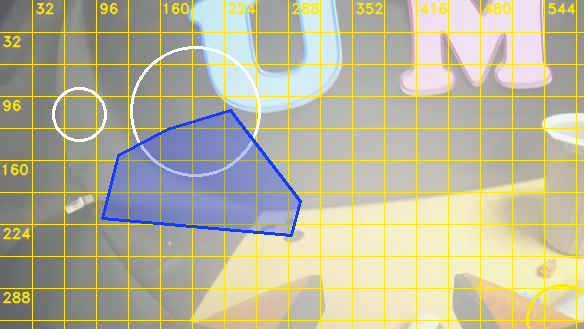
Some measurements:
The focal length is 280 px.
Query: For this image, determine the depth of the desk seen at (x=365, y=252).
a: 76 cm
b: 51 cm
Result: b
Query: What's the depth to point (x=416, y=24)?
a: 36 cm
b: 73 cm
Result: a
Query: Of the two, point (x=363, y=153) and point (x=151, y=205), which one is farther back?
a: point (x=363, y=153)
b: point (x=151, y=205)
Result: b
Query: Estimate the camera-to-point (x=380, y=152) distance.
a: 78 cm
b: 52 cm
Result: b
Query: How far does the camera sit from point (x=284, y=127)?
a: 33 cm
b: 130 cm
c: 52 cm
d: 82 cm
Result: c
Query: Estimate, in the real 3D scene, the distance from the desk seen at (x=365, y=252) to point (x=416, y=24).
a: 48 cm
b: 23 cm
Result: a
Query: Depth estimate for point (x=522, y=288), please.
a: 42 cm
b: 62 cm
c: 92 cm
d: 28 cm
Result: d
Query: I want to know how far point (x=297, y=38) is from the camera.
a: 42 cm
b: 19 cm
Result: a
